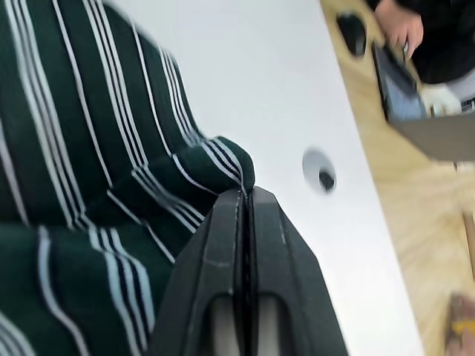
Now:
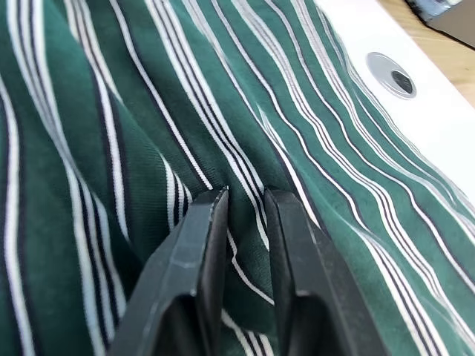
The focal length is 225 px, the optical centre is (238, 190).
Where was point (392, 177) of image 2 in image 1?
hidden
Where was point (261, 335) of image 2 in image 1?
out of view
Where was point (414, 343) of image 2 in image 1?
out of view
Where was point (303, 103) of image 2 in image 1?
hidden
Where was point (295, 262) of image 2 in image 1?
on the gripper
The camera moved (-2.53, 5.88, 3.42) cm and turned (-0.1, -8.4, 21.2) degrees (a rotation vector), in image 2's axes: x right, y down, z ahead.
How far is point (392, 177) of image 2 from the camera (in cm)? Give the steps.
In image 1: hidden, so can't triangulate
Depth ≈ 15.7 cm
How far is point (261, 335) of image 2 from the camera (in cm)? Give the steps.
In image 1: out of view, so can't triangulate
Depth ≈ 8.8 cm
